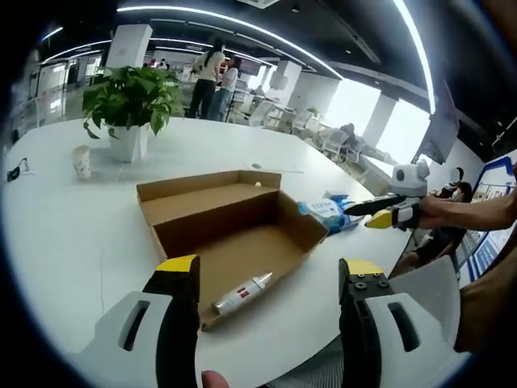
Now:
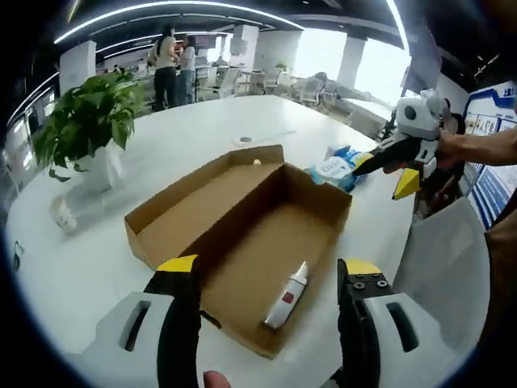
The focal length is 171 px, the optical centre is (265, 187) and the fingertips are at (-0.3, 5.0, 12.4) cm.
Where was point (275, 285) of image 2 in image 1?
[237, 280]
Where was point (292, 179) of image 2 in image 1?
[281, 205]
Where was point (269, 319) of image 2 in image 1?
[220, 305]
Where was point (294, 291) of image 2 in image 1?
[251, 290]
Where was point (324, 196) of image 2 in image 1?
[304, 225]
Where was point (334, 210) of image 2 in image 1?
[310, 239]
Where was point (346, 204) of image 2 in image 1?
[321, 236]
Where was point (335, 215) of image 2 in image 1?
[310, 244]
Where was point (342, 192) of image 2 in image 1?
[320, 225]
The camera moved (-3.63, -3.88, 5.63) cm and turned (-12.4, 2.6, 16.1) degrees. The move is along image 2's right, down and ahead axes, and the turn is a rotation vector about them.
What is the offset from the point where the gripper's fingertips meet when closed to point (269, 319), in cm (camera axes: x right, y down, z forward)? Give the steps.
In image 1: (220, 305)
Lens distortion: too large to triangulate
Depth ≈ 17.9 cm
Right of the camera ≈ 0.5 cm
Down from the camera ≈ 17.7 cm
Offset = (right, down, depth) − fingertips = (0.5, 17.7, 17.9) − (-0.3, 5.0, 12.4) = (0.8, 12.7, 5.5) cm
Between the fingers? no
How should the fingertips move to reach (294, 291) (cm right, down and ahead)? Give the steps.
In image 1: (251, 290)
Lens distortion: large, but it mostly cancels out here
Without the rotation = (251, 290) rotated by (12.4, -2.6, -16.1) degrees = (266, 246)
Disparity in y = 246 − 291 = -45 px
Pixels from centre = 246 − 187 = 59 px
Depth = (focal length × move down − pixels from centre × move ahead) ÷ disparity = (171 × (-3.88) − 59 × 5.63) ÷ (-45) = (-663.48 − 332.17) ÷ (-45) = -995.65 ÷ (-45) = 22.1 cm
Right of the camera ≈ 4.3 cm
Down from the camera ≈ 15.6 cm
Offset = (right, down, depth) − fingertips = (4.3, 15.6, 22.1) − (-0.3, 5.0, 12.4) = (4.6, 10.6, 9.7) cm
Between the fingers? no
